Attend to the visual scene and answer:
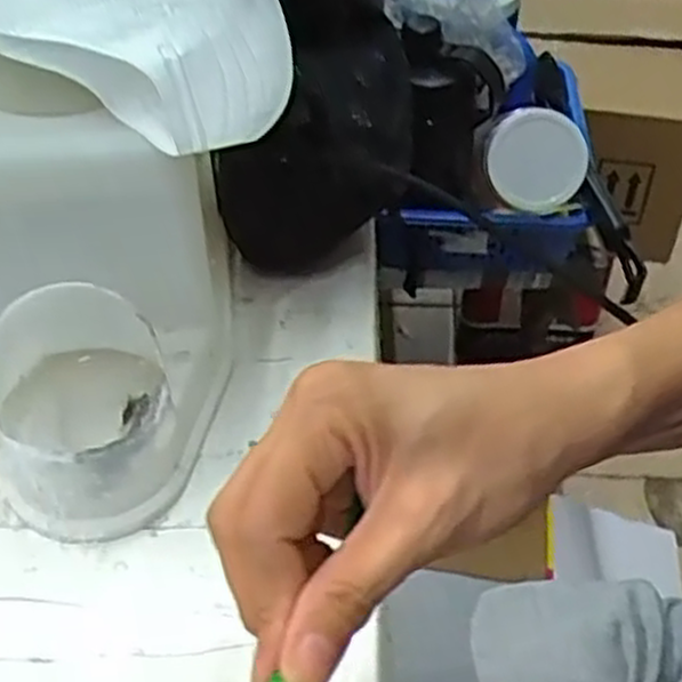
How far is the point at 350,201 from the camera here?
0.534 meters

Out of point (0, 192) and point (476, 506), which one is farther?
point (0, 192)

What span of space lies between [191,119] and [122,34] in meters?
0.048

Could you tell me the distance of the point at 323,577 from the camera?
24.3cm

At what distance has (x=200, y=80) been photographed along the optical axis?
402 millimetres

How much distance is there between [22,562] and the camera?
43.6 centimetres

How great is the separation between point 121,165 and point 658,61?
1.035 meters

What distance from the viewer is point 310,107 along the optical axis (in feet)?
1.606

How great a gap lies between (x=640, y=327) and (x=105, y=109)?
10.21 inches

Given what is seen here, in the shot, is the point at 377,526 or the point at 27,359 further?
the point at 27,359

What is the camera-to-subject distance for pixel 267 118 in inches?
16.81

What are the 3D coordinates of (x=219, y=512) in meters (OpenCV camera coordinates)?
(-0.035, 0.050, 0.264)

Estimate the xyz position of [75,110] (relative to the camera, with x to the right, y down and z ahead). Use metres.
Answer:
(-0.126, -0.110, 0.423)

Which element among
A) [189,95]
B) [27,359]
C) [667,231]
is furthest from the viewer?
[667,231]

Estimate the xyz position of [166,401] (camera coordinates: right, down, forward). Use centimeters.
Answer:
(-8.4, 2.9, 43.3)

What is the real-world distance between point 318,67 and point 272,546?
16.75 inches

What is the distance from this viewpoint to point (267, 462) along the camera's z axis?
0.253 meters

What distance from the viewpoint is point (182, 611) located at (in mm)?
417

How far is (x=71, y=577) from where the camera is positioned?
1.411ft

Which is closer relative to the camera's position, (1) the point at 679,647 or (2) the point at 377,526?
(2) the point at 377,526

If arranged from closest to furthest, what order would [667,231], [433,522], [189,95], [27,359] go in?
1. [433,522]
2. [189,95]
3. [27,359]
4. [667,231]

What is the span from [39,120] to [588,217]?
0.578 m

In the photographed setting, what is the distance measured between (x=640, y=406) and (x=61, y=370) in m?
0.306
